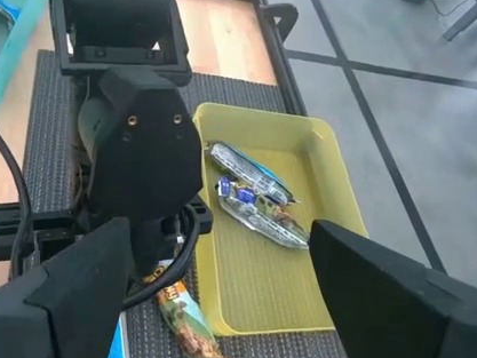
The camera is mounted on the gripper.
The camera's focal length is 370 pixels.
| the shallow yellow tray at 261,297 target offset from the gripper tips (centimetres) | 7.1 to the right, 20.7 down and 23.5 forward |
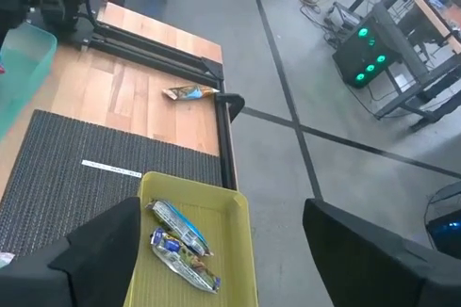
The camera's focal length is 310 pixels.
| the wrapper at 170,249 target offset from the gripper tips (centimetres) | 4.7 to the left, 22.1 down and 29.0 forward |
